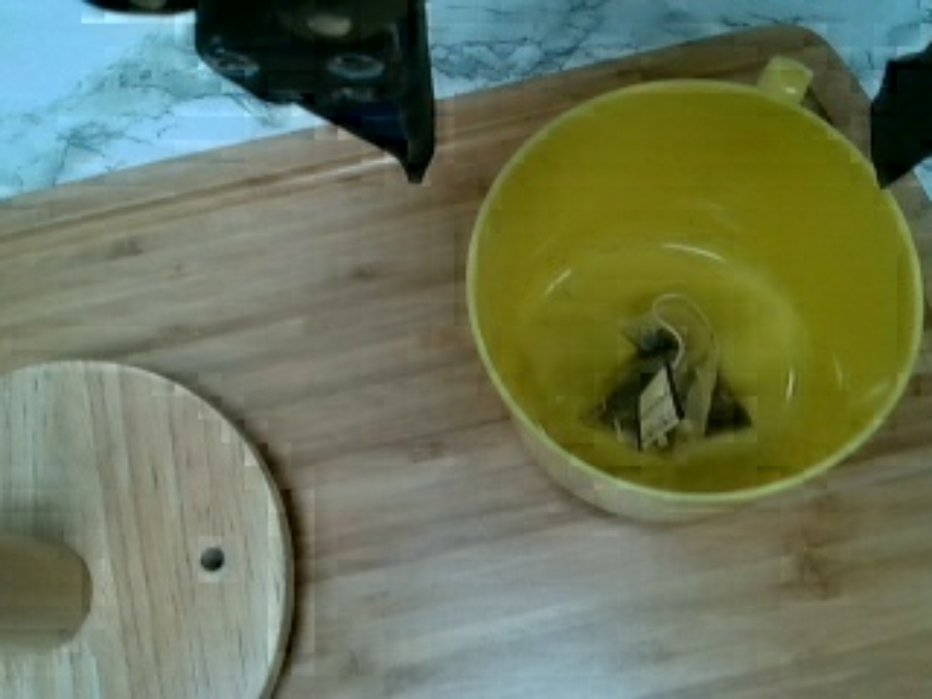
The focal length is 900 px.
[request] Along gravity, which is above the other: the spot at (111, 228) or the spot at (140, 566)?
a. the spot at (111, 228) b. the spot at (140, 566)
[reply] b. the spot at (140, 566)
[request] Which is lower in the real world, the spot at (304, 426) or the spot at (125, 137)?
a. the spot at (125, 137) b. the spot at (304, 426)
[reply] a. the spot at (125, 137)
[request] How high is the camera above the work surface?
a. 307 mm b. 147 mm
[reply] a. 307 mm
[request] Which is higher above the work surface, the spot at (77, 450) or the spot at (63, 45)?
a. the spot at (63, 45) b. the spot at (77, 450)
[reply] b. the spot at (77, 450)
